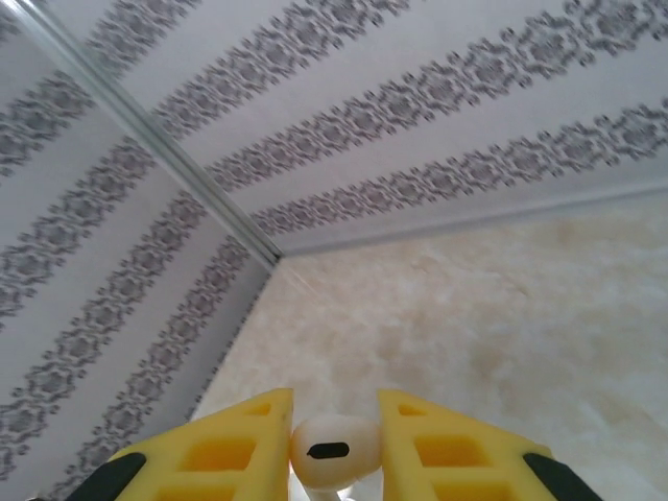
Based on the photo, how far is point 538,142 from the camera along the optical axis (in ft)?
1.651

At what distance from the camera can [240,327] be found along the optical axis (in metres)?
0.876

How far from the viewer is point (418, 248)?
64.8 cm

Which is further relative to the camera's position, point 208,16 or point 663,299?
point 208,16

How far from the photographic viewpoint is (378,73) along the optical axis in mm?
514

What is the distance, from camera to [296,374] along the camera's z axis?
619 mm

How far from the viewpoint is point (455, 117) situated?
0.520 meters

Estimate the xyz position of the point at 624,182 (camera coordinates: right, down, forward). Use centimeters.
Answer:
(35.4, -8.9, 49.6)

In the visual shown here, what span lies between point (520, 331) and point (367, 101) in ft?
1.139

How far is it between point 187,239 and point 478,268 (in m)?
0.548

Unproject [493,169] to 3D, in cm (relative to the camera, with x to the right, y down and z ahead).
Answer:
(21.6, -11.6, 55.7)

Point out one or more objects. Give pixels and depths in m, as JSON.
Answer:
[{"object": "white earbud", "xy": [331, 451], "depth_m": 0.082}]

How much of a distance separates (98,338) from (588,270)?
71.4 cm

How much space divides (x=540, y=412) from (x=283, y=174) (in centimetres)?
53.7

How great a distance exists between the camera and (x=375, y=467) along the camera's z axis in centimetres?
8.8

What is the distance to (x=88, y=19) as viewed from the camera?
0.625 m

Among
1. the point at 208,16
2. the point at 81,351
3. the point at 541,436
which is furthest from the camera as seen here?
the point at 81,351

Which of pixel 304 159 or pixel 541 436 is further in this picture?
pixel 304 159
